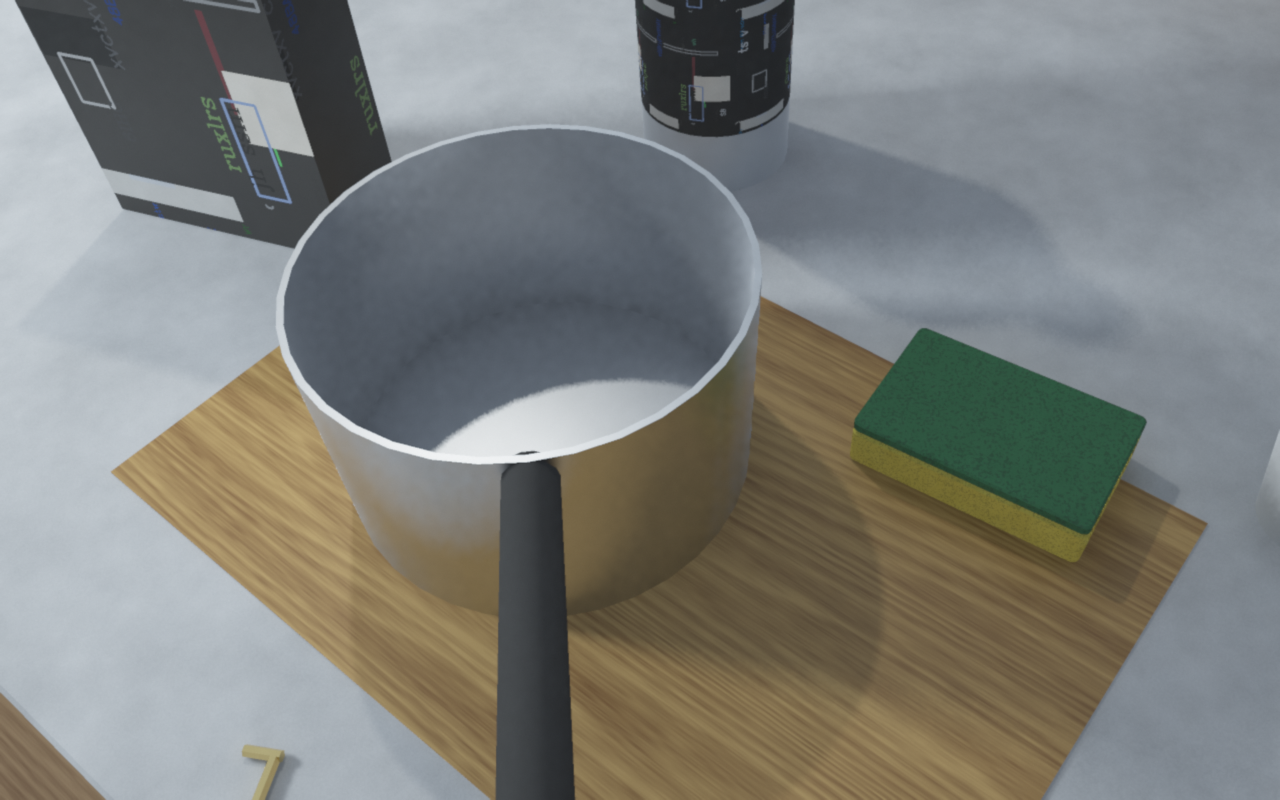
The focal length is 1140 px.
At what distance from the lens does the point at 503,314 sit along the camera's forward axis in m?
0.612

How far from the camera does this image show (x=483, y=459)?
0.407 m

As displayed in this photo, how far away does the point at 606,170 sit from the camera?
54.4 cm

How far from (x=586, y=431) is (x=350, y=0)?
1.515ft

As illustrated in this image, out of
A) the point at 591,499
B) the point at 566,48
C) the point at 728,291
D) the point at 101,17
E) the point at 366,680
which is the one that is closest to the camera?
the point at 591,499

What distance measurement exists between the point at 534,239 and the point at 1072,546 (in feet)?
0.969

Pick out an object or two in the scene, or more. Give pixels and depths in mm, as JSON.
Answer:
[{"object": "sponge", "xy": [997, 441], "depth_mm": 508}]

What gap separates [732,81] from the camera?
61.8 cm

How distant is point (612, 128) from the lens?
723mm

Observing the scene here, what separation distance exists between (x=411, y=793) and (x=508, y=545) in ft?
0.449

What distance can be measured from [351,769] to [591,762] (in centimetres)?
9.7

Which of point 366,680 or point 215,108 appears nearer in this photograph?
point 366,680

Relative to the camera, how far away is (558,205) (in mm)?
567

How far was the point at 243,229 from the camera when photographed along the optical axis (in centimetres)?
66.7

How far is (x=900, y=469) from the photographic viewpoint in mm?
523

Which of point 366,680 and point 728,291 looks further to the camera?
point 728,291

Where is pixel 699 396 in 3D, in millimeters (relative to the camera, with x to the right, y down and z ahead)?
(22, -1, 426)

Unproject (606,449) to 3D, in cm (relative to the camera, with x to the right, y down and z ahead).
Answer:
(-1.2, 1.8, 41.2)
